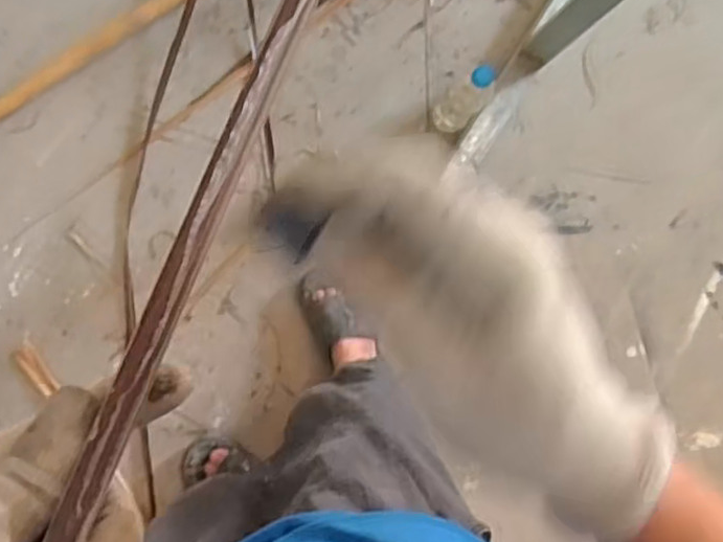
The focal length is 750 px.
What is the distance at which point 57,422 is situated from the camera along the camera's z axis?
239 millimetres

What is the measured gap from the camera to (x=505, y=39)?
1.321 meters

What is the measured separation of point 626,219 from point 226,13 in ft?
2.543

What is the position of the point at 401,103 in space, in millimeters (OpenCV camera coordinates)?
(68, -287, 1266)

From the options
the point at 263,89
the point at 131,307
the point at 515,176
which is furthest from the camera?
the point at 515,176

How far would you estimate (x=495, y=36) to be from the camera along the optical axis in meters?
1.305

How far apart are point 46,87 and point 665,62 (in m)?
1.046

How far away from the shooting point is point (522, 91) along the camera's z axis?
1.258m

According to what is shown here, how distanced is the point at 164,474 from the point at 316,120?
2.018ft

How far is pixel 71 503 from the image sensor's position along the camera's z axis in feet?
0.727

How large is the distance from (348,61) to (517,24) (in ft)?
1.037

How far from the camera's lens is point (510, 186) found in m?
1.294

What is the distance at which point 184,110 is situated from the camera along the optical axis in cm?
123.5

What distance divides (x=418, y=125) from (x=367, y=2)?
0.227m

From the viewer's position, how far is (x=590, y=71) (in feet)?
4.247

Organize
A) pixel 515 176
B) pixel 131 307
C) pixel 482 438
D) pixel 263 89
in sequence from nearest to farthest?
pixel 482 438 → pixel 263 89 → pixel 131 307 → pixel 515 176

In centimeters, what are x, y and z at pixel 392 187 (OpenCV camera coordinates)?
(0.9, -2.3, 20.8)

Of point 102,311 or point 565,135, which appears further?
point 565,135

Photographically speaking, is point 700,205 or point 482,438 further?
point 700,205

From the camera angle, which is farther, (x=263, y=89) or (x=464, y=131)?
(x=464, y=131)

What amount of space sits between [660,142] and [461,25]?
1.329ft

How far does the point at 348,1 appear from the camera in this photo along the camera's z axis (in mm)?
1259

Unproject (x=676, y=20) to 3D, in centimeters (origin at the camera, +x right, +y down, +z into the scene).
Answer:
(57.2, -45.6, 134.1)
